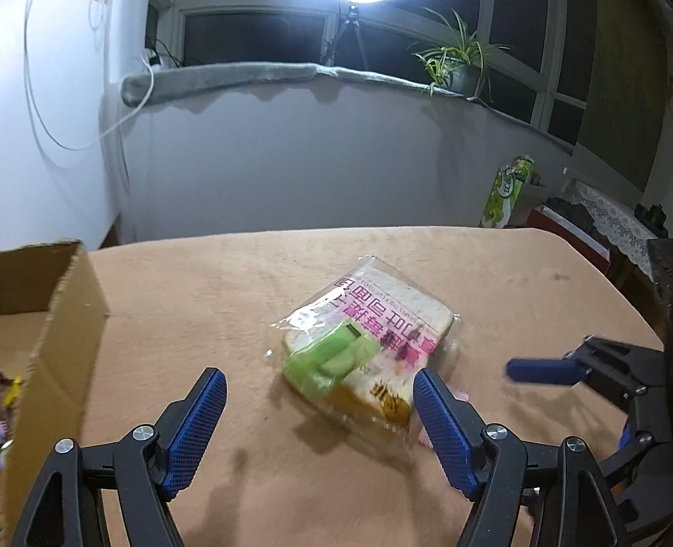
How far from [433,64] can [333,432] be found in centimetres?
75.7

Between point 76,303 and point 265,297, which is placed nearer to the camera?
point 76,303

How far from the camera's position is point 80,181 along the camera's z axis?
1.232ft

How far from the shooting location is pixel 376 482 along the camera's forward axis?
0.126m

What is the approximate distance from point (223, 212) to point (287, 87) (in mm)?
329

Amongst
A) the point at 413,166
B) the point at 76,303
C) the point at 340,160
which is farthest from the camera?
the point at 413,166

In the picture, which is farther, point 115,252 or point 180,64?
point 180,64

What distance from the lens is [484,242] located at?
14.31 inches

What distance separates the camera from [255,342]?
7.53 inches

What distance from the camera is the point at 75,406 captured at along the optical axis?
0.364 feet

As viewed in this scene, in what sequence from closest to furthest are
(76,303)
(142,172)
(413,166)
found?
(76,303), (142,172), (413,166)

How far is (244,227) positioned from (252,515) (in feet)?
2.239

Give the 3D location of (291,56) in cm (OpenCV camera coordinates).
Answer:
(-19.0, -100.8, 111.5)

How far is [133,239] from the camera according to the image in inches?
24.97

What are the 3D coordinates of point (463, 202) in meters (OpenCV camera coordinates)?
(0.414, -0.235, 0.903)

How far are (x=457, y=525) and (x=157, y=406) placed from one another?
18.0 centimetres

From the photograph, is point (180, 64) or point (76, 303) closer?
point (76, 303)

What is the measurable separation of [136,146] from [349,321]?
647 millimetres

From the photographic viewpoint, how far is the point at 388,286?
0.652ft

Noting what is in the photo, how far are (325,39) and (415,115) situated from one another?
0.848m

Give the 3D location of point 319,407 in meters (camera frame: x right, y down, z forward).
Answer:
(-0.009, 0.071, 0.148)

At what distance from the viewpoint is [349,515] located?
0.359 ft

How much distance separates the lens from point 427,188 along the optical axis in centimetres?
82.0
